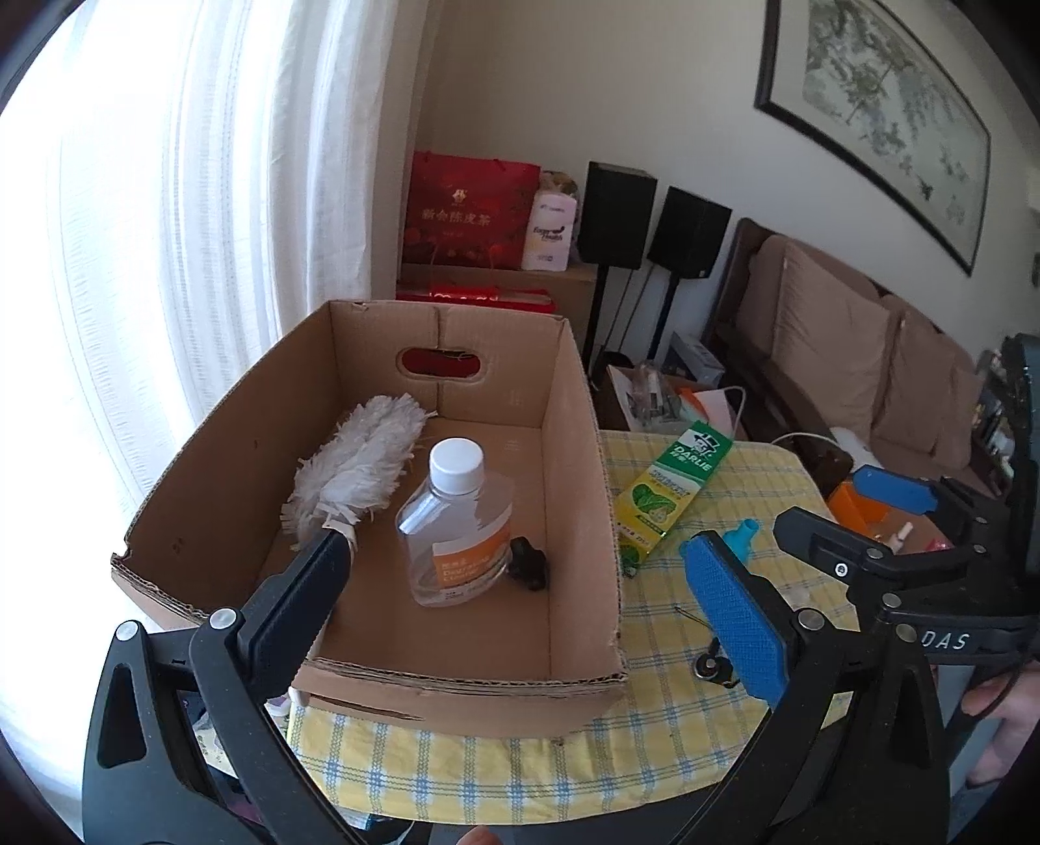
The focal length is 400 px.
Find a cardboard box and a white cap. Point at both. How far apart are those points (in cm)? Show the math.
Cardboard box: pixel (514, 661), depth ≈ 24.9 cm
White cap: pixel (456, 459), depth ≈ 21.1 cm
Difference in the image plane ≈ 15.5 cm
Depth difference = 24.9 - 21.1 = 3.8 cm
Straight-line distance = √(difference in the image plane² + depth difference²) = √(15.5² + 3.8²) = 16.0 cm
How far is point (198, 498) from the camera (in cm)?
19.4
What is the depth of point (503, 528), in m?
0.252
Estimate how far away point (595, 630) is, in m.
0.167
